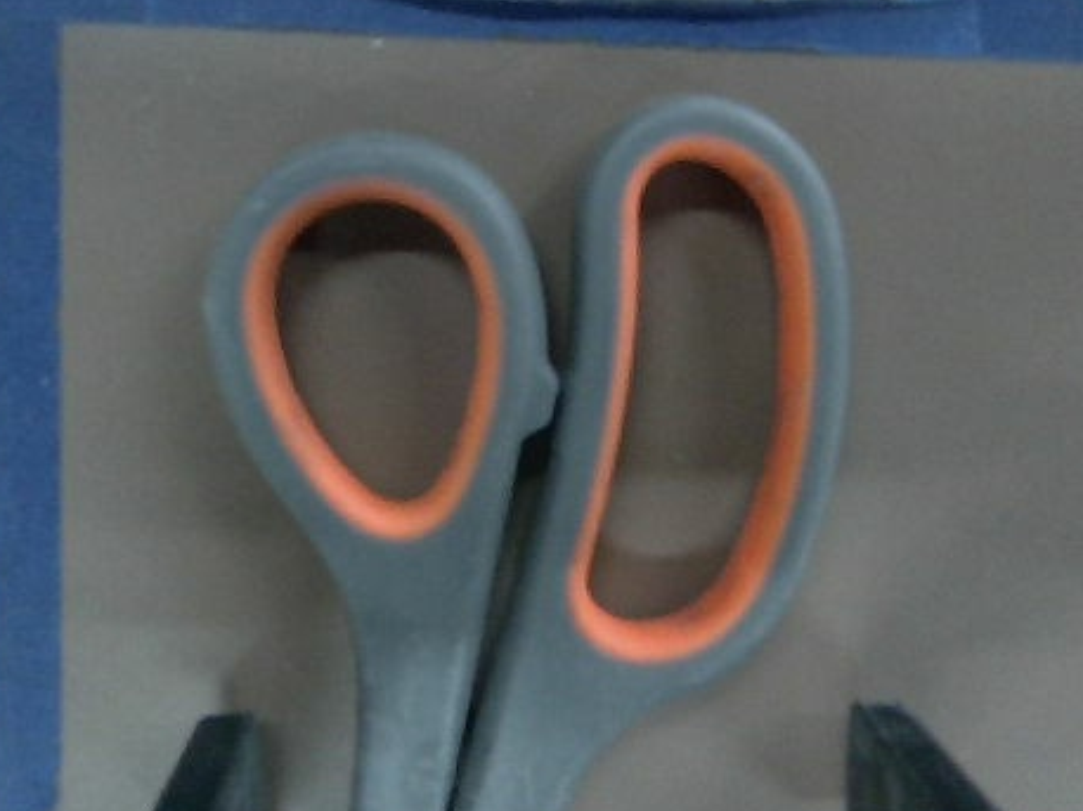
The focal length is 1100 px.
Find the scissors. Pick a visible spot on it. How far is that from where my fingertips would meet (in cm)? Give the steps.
Where the fingertips would meet: at (547, 749), depth ≈ 16.0 cm
Scissors: at (474, 757), depth ≈ 14.3 cm
Ahead = object depth − fingertip depth = 14.3 − 16.0 = -1.7 cm
Right of the fingertips ≈ -1.1 cm
Down from the fingertips ≈ -0.5 cm
Total distance = √(ahead² + right² + down²) = √((-1.7)² + (-1.1)² + (-0.5)²) = 2.1 cm
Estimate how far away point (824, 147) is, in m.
0.140
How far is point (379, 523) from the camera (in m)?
0.138
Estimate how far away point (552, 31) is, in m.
0.138
